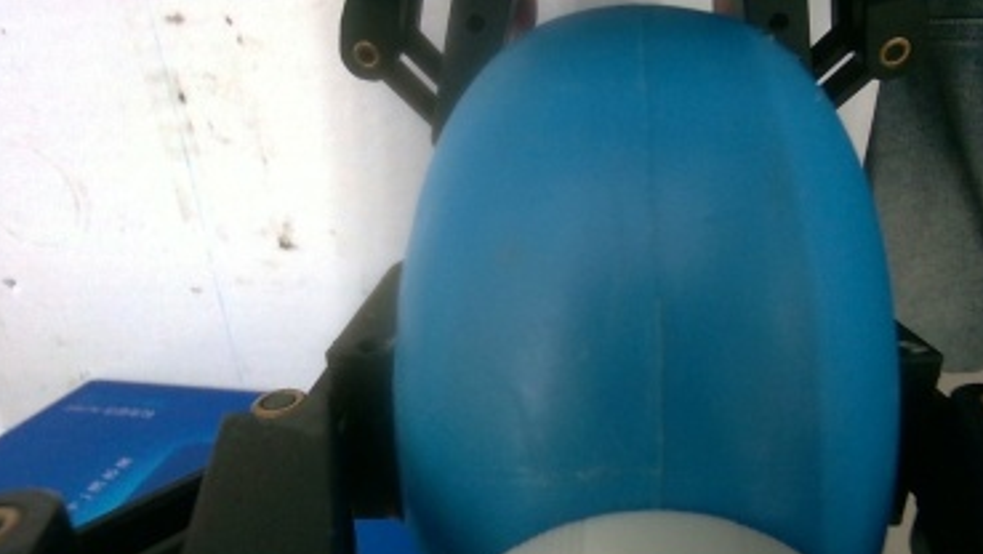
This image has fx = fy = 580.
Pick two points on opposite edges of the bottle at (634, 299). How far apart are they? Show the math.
Actual size ~ 5.9 cm
Opposite edges: (400, 299), (891, 299)
Size in the image = 891 - 400 = 491 px
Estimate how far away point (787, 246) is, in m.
0.063
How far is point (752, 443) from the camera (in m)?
0.061
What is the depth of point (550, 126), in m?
0.069
